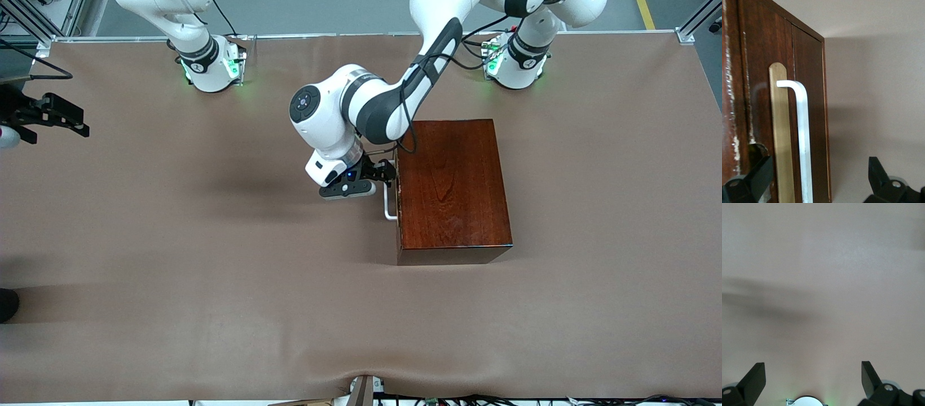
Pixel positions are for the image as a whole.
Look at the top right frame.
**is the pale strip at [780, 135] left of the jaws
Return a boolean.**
true

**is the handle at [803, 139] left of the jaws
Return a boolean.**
true

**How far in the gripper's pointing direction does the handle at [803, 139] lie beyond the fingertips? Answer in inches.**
approx. 0.7 in

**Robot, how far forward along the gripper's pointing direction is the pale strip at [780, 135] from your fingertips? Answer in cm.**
approx. 2.7 cm

